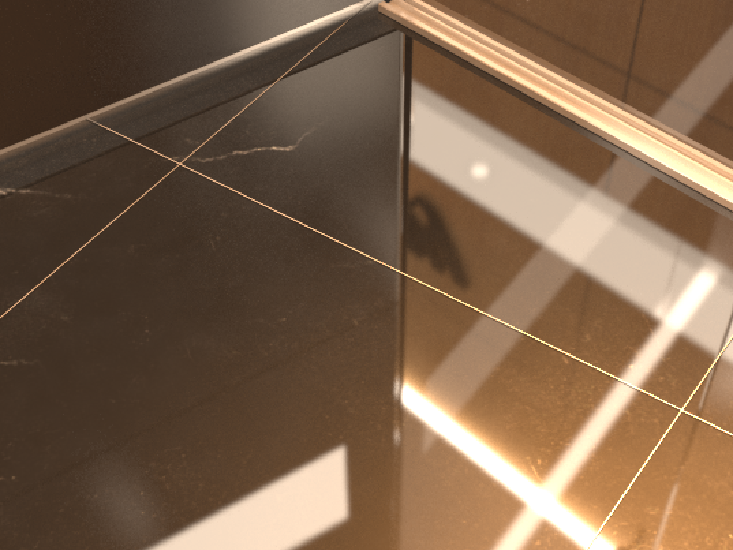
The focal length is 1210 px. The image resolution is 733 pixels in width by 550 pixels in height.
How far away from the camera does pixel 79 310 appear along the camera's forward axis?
78.9 inches

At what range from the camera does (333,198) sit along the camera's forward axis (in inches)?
85.9

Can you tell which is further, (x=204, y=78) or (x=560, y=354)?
(x=204, y=78)

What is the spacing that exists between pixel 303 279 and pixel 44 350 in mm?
448

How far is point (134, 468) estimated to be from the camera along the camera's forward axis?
5.85 ft

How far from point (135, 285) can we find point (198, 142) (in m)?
0.38

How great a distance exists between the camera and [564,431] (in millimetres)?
1828

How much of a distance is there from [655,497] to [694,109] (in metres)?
0.74

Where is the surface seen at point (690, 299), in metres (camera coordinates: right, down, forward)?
(0.52, 0.04, 2.01)

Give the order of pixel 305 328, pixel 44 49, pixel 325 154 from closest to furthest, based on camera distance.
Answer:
pixel 305 328
pixel 44 49
pixel 325 154

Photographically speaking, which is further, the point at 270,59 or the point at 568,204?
the point at 270,59

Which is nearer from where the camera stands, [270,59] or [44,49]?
[44,49]

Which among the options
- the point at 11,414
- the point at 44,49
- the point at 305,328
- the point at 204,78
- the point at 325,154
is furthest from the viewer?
the point at 204,78

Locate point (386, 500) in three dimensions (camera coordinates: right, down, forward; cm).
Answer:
(3, 33, 174)

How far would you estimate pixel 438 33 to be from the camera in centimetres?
248

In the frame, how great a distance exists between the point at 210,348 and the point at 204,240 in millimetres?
249

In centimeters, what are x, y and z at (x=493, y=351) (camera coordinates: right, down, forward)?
(20, 12, 193)

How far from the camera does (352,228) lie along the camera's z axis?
213 centimetres

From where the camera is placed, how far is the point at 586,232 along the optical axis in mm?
2116

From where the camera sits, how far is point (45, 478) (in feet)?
5.81

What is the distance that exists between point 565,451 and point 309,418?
38 cm

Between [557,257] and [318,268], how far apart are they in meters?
0.40

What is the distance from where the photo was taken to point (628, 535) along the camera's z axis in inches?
67.1
